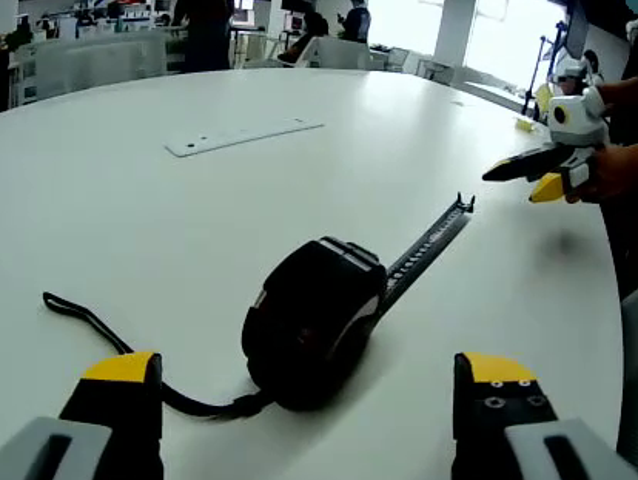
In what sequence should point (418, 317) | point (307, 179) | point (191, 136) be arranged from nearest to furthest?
1. point (418, 317)
2. point (307, 179)
3. point (191, 136)

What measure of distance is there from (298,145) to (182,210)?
23.5 centimetres

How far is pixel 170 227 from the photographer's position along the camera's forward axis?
10.95 inches

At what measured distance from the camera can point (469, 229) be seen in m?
0.356

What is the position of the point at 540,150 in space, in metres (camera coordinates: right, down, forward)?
(0.304, -0.116, 0.358)

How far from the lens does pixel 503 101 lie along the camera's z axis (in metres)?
2.651

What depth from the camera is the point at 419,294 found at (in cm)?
26.0

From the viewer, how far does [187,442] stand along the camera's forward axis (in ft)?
0.457

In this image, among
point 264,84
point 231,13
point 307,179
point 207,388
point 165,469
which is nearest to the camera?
point 165,469

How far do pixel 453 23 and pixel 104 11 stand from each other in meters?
6.438

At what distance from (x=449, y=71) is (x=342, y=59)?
4.376 m

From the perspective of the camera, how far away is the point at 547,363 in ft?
0.676

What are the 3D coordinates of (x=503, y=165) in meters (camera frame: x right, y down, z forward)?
(0.243, -0.093, 0.371)

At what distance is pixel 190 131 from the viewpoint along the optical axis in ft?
1.532

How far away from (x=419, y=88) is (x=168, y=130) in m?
1.246

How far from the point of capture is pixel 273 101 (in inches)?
27.27

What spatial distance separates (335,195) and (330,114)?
356mm

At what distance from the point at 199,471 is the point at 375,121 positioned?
0.694 meters

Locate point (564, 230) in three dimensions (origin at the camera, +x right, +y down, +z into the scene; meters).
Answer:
(0.384, -0.005, 0.403)

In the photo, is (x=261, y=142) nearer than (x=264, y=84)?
Yes

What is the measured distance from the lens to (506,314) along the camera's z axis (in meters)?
0.250

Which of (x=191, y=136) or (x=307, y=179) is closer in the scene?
(x=307, y=179)

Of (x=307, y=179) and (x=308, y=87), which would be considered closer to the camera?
(x=307, y=179)
